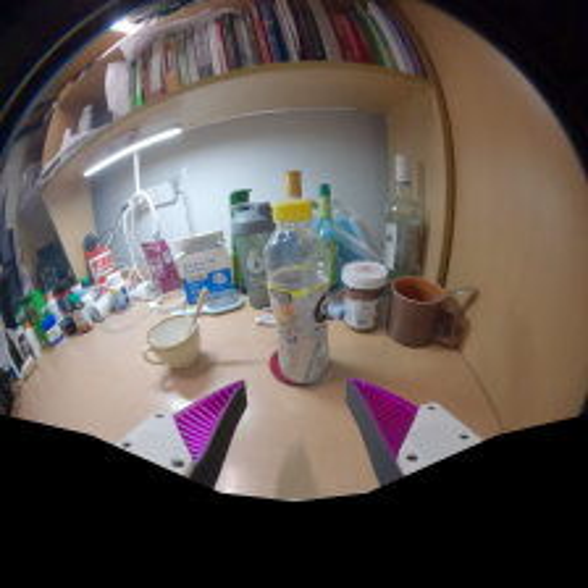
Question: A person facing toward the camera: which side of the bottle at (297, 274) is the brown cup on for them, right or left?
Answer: left

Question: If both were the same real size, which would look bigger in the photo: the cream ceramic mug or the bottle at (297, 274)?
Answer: the bottle

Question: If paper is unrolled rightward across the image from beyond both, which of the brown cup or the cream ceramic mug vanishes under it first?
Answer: the cream ceramic mug

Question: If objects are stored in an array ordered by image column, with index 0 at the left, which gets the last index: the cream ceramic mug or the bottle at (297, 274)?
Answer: the bottle

